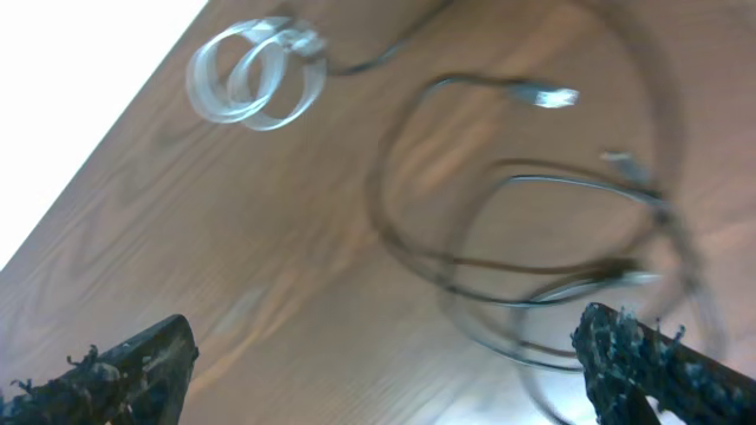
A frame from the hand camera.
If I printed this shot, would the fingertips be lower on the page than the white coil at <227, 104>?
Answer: yes
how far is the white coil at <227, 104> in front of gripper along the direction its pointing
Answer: 37.9 centimeters
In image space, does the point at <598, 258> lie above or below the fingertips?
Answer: above
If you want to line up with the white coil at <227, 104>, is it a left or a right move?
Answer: left
